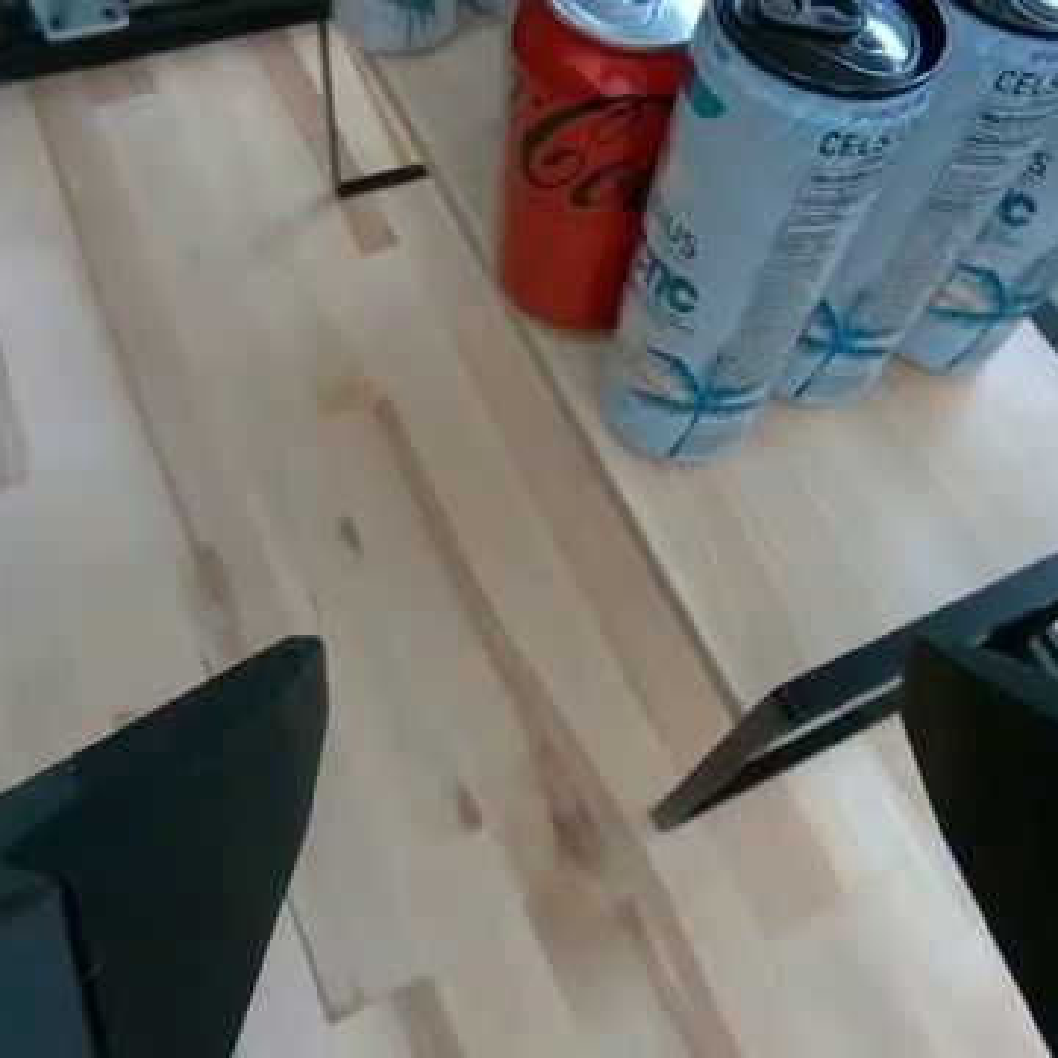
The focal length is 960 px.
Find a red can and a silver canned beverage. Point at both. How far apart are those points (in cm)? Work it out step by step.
Red can: pixel (601, 60), depth ≈ 25.5 cm
Silver canned beverage: pixel (809, 69), depth ≈ 20.4 cm
Offset across the image ≈ 5.0 cm
Depth offset = 25.5 - 20.4 = 5.1 cm
Straight-line distance = √(offset across the image² + depth offset²) = √(5.0² + 5.1²) = 7.1 cm
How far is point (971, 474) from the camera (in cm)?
34.9
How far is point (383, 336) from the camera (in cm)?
52.6
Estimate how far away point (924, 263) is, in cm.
28.1
